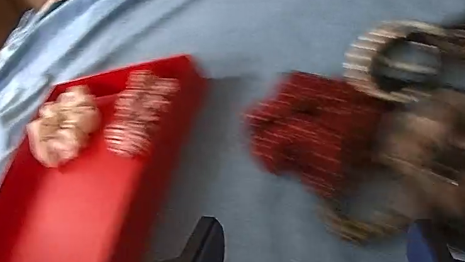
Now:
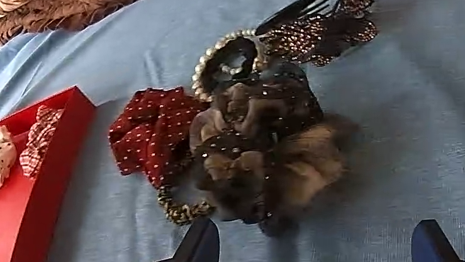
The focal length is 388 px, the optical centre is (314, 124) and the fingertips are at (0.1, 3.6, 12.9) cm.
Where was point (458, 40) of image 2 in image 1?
out of view
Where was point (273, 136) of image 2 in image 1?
out of view
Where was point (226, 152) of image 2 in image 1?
[449, 171]
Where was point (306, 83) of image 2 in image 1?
out of view
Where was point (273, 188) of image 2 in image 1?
out of view
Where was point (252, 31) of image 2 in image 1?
[435, 27]
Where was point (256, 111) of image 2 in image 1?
out of view
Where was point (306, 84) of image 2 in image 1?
out of view
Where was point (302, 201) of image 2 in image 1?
out of view
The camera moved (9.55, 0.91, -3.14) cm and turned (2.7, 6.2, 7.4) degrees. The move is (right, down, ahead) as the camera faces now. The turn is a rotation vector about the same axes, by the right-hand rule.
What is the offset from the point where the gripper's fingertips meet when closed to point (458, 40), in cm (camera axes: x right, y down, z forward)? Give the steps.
Same point in image 1: out of view, so can't triangulate
Estimated depth ≈ 25.1 cm
Right of the camera ≈ 10.0 cm
Down from the camera ≈ -5.8 cm
Offset = (right, down, depth) - fingertips = (10.0, -5.8, 25.1) - (0.1, 3.6, 12.9) = (9.9, -9.4, 12.2) cm
Would the fingertips close on that exact spot? no
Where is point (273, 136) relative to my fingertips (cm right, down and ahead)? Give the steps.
Same point in image 1: out of view, so can't triangulate
Estimated depth ≈ 21.0 cm
Right of the camera = (x - centre x) × depth / focal length = (273 - 314) × 21.0 / 388 = -2.2 cm
Down from the camera = (y - centre y) × depth / focal length = (136 - 124) × 21.0 / 388 = 0.6 cm
Offset = (right, down, depth) - fingertips = (-2.2, 0.6, 21.0) - (0.1, 3.6, 12.9) = (-2.3, -3.0, 8.1) cm
Would the fingertips close on that exact spot? no
